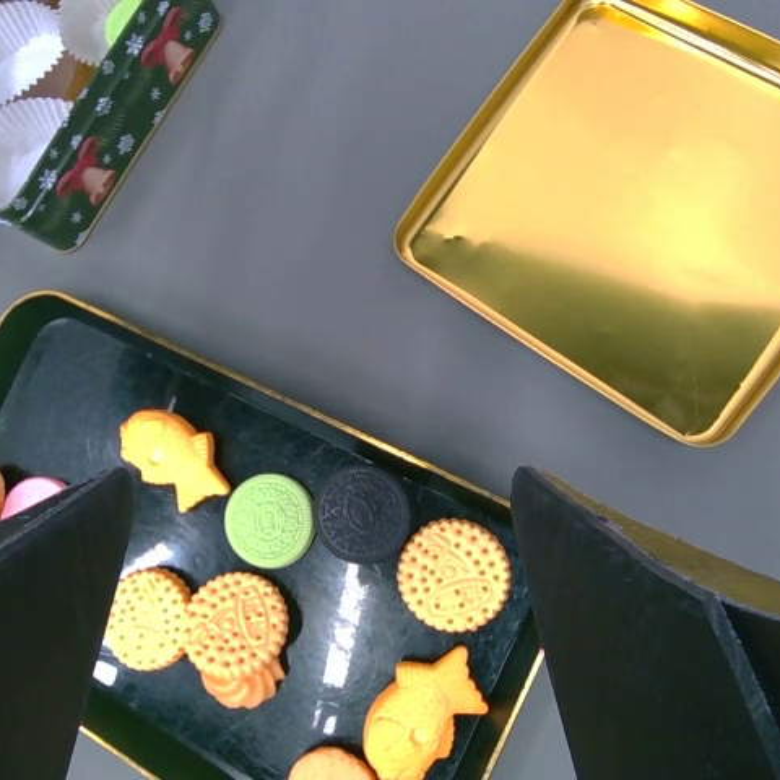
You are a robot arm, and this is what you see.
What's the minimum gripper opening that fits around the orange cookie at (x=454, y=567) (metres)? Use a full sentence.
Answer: The true width of the orange cookie at (x=454, y=567) is 0.047 m.
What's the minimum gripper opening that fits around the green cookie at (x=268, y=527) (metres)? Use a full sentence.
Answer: The true width of the green cookie at (x=268, y=527) is 0.043 m.
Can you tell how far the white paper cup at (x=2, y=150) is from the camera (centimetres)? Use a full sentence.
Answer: Along the camera's viewing axis, the white paper cup at (x=2, y=150) is 34.7 cm out.
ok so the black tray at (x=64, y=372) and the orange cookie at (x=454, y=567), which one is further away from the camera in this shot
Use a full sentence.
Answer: Between the black tray at (x=64, y=372) and the orange cookie at (x=454, y=567), the object deeper in the scene is the black tray.
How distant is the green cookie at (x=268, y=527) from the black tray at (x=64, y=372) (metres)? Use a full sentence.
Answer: distance from the black tray at (x=64, y=372) to the green cookie at (x=268, y=527) is roughly 0.148 m
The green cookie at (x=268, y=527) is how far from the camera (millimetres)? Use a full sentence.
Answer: From the viewpoint of this photo, the green cookie at (x=268, y=527) is 302 mm away.
